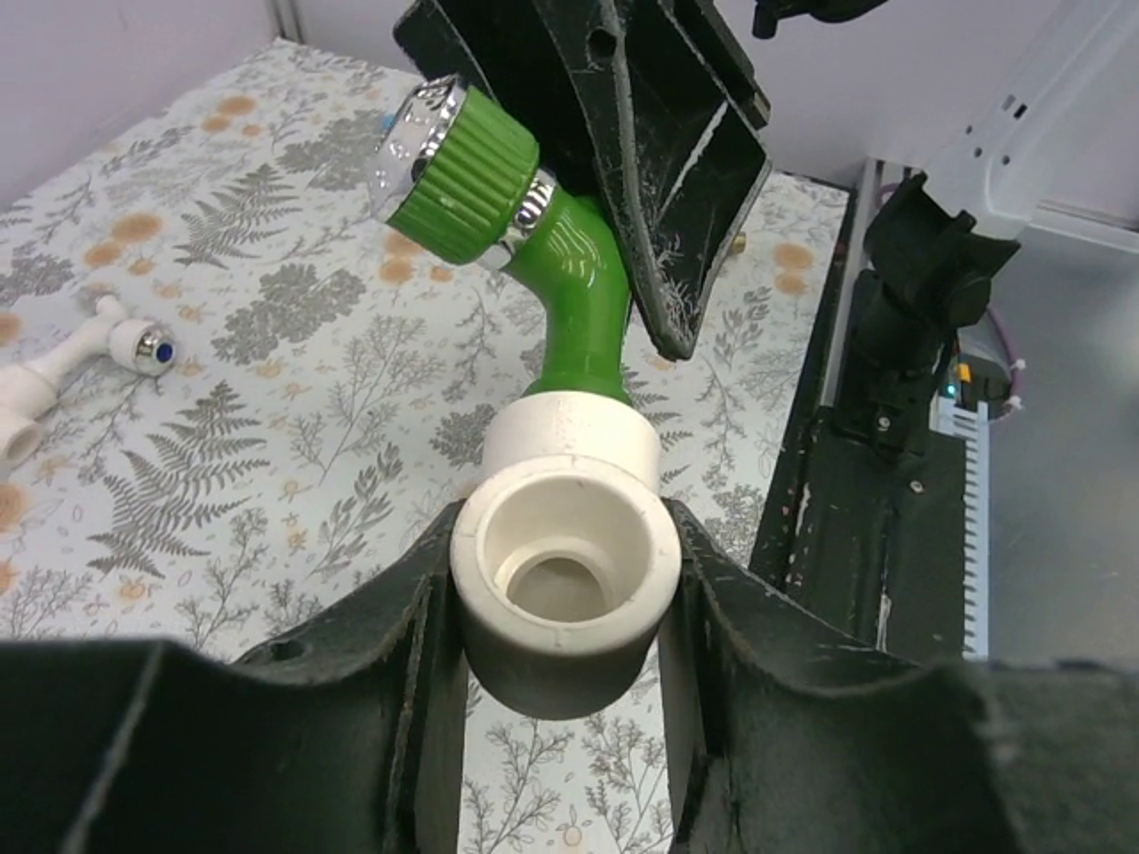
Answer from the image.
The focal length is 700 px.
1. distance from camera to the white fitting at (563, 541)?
12.3 centimetres
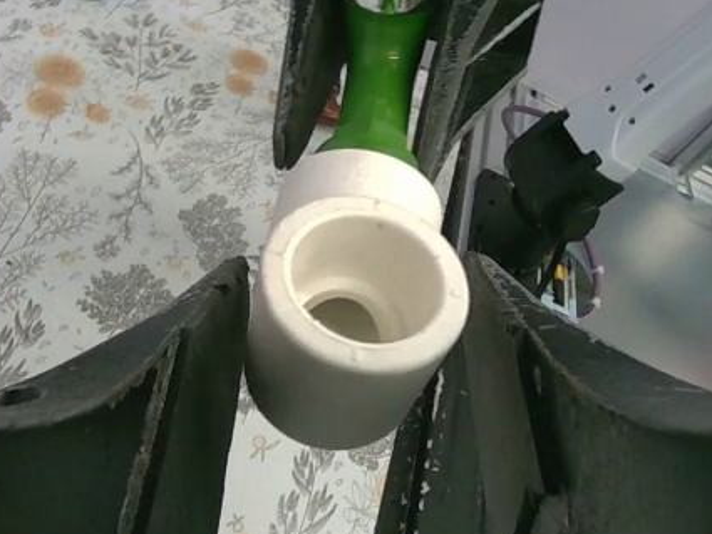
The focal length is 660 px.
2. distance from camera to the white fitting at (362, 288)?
12.2 centimetres
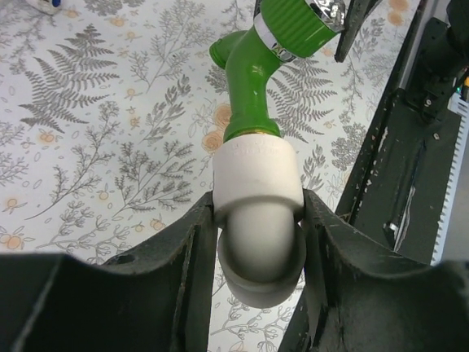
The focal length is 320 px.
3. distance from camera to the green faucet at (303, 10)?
14.1 centimetres
